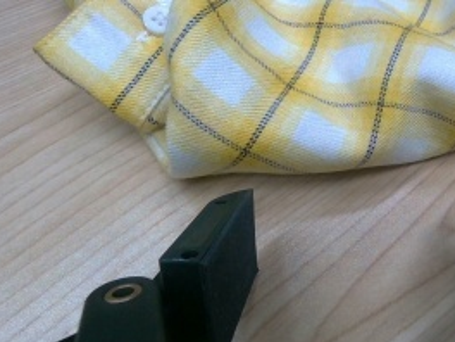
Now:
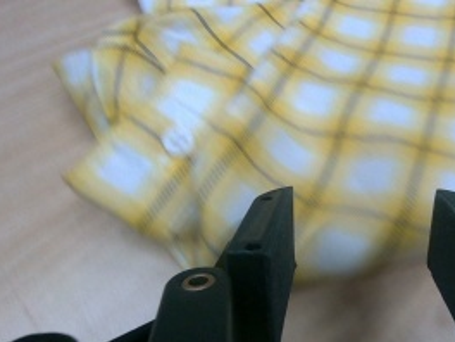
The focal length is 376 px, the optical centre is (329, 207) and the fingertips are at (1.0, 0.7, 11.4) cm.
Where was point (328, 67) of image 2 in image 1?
out of view
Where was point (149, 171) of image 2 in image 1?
[126, 47]
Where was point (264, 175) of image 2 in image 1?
[243, 50]
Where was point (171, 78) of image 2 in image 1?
out of view
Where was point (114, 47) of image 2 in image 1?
out of view
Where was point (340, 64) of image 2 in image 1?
out of view
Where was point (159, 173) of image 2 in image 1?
[138, 50]
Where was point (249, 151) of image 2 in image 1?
[225, 18]
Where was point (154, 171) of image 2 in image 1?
[132, 47]
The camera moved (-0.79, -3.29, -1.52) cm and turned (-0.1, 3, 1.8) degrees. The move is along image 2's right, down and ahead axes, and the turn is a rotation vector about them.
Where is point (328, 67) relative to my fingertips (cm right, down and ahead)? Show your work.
Match in image 1: out of view, so can't triangulate
Depth by eye ≈ 17.1 cm
Right of the camera = (x − centre x) × depth ÷ focal length = (328 − 329) × 17.1 ÷ 376 = 0.0 cm
Down from the camera = (y − centre y) × depth ÷ focal length = (67 − 207) × 17.1 ÷ 376 = -6.4 cm
Offset = (right, down, depth) − fingertips = (0.0, -6.4, 17.1) − (1.0, 0.7, 11.4) = (-1.0, -7.1, 5.7) cm
Would the fingertips close on that exact spot? no
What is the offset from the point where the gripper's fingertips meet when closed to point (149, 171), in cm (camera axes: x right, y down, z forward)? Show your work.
Match in image 1: (126, 47)
Lens distortion: small
Corrected for the turn = (126, 47) rotated by (0.1, -3, -1.8) degrees = (94, 48)
Disparity in y = 48 − 171 = -123 px
Pixels from centre = 48 − 207 = -159 px
Depth = (focal length × move down − pixels from centre × move ahead) ÷ disparity = (376 × (-3.29) − (-159) × (-1.52)) ÷ (-123) = (-1237.04 − 241.68) ÷ (-123) = -1478.72 ÷ (-123) = 12.0 cm
Right of the camera = (x − centre x) × depth ÷ focal length = (149 − 329) × 12.0 ÷ 376 = -5.7 cm
Down from the camera = (y − centre y) × depth ÷ focal length = (171 − 207) × 12.0 ÷ 376 = -1.1 cm
Offset = (right, down, depth) − fingertips = (-5.7, -1.1, 12.0) − (1.0, 0.7, 11.4) = (-6.7, -1.8, 0.6) cm
Would the fingertips close on that exact spot? no
